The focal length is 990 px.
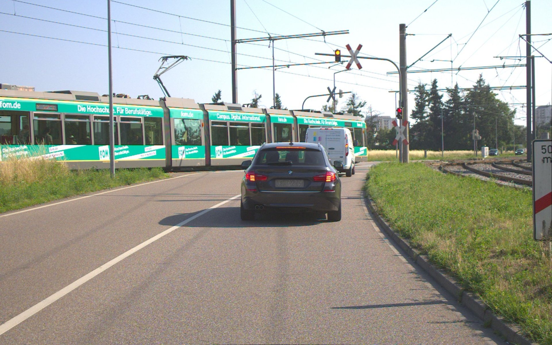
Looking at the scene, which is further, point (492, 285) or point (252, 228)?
point (252, 228)

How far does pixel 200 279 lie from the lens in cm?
1078

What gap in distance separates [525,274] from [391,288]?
1449mm

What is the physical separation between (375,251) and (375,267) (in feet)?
5.45

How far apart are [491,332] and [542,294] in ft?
2.64

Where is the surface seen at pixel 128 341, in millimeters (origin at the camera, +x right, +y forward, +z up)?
(-1099, 7434, -1289)

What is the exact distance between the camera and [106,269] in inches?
452

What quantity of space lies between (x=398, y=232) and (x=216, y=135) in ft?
107

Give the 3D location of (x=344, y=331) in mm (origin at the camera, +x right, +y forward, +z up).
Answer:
(559, 7862, -1286)

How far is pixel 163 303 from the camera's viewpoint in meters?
9.12

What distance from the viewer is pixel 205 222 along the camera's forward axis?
1774 cm

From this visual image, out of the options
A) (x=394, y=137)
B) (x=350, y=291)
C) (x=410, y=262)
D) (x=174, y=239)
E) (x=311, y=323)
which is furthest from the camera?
(x=394, y=137)

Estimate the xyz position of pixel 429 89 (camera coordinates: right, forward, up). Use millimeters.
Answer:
(12444, 79138, 6333)

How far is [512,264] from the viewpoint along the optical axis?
1019cm

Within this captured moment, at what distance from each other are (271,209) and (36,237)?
176 inches

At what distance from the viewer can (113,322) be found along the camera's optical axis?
8.19 m

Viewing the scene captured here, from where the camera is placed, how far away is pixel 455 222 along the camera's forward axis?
14275mm

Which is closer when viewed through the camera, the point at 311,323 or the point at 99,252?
the point at 311,323

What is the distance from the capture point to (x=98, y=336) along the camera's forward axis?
25.0ft

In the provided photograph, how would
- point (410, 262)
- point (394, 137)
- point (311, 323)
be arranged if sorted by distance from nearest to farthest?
point (311, 323)
point (410, 262)
point (394, 137)

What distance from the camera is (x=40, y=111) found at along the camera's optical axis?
1584 inches

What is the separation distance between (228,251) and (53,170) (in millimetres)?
16019

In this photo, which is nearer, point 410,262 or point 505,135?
point 505,135
